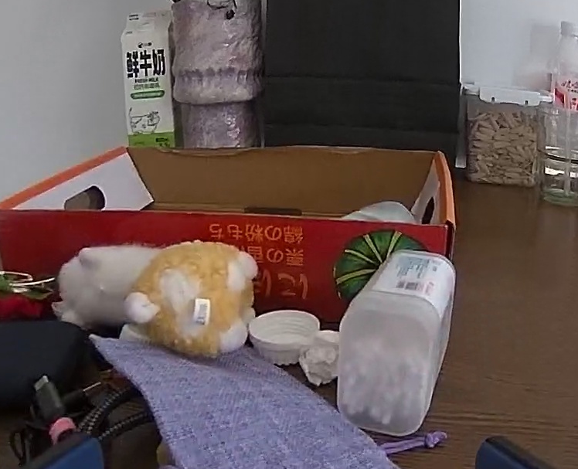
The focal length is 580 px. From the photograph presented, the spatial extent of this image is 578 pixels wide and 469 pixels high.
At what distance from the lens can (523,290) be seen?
16.49 inches

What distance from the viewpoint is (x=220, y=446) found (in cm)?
21.3

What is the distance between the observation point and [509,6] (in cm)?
73.9

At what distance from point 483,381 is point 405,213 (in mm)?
141

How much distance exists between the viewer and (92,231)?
38.3 centimetres

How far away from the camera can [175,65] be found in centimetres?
79.9

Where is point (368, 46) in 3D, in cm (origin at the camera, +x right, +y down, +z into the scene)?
(10.1, -24.5, 71.5)

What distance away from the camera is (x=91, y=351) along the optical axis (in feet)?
1.095

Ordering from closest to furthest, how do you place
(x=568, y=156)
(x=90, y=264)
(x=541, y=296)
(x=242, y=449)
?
(x=242, y=449) → (x=90, y=264) → (x=541, y=296) → (x=568, y=156)

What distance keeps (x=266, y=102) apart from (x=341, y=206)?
10.16 inches

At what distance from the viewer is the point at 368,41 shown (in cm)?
71.3

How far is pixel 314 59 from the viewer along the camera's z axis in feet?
2.425

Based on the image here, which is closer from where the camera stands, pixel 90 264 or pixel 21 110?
pixel 90 264

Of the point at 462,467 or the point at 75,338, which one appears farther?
the point at 75,338

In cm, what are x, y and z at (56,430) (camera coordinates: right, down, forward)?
(-10.4, 8.5, 23.0)

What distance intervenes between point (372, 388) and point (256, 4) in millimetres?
654

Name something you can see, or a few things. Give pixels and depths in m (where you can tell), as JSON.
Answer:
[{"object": "lilac drawstring pouch", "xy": [260, 442], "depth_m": 0.222}, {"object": "red cardboard box", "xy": [187, 228]}]

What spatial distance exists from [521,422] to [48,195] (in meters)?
0.407
